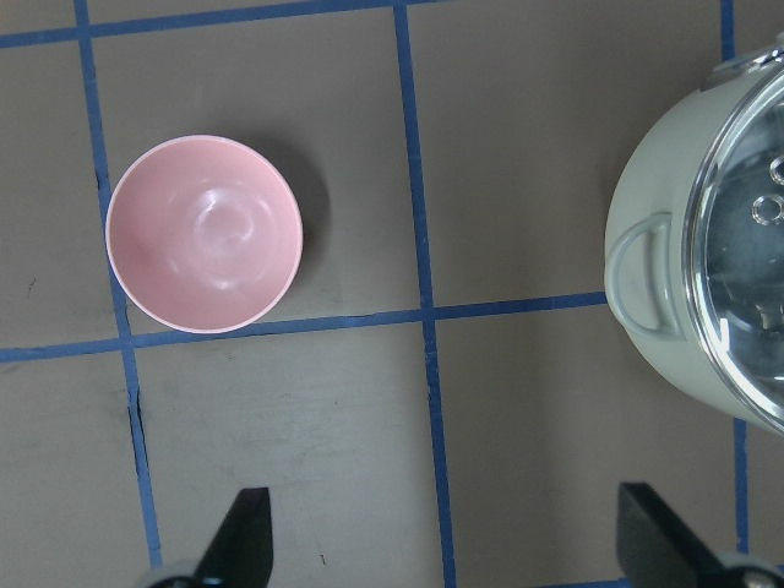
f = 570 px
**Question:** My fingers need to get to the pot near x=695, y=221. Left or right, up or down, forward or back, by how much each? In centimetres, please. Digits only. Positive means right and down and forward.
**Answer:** (14.7, -8.2, 15.0)

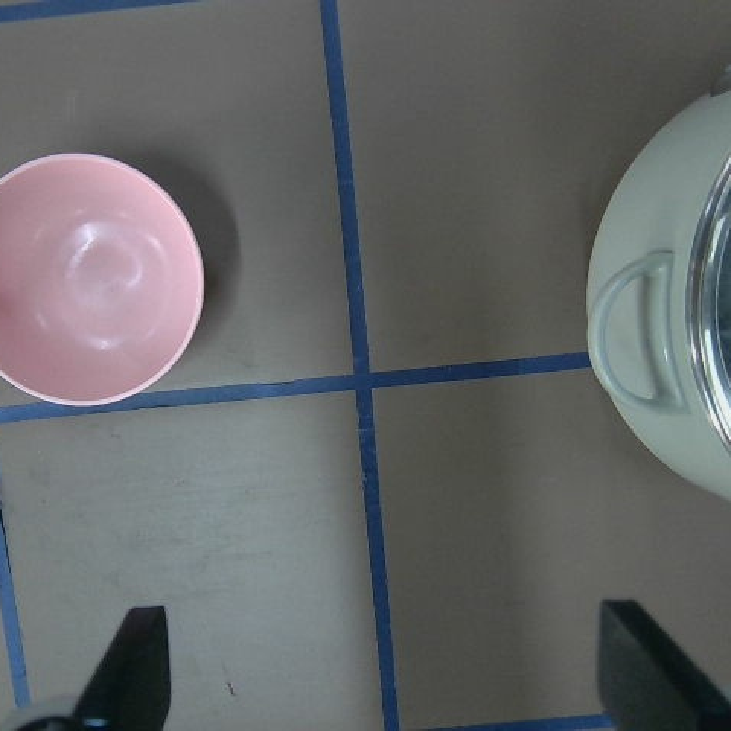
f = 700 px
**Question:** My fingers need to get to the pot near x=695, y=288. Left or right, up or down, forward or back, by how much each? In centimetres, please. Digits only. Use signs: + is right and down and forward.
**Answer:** (14.4, -7.6, 14.3)

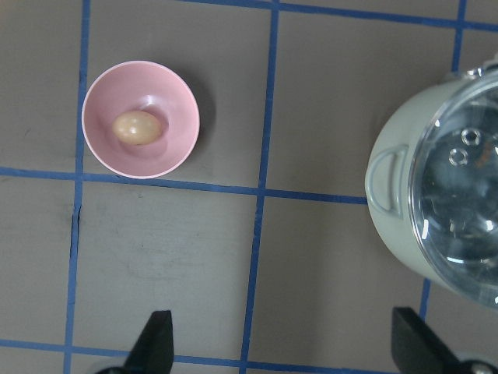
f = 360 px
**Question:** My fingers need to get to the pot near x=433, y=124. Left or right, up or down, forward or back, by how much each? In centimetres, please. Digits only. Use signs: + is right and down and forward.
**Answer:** (16.1, -9.9, 19.4)

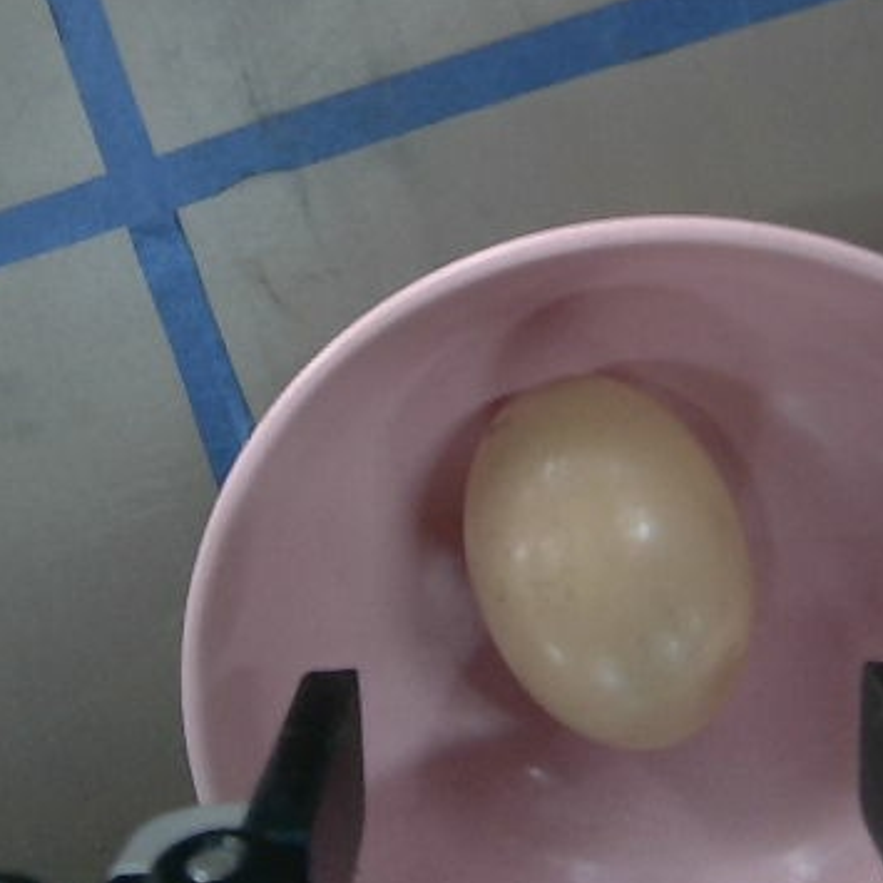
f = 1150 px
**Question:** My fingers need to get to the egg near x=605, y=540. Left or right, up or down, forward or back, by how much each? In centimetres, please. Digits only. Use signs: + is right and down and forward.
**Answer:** (0.1, -2.2, 1.2)

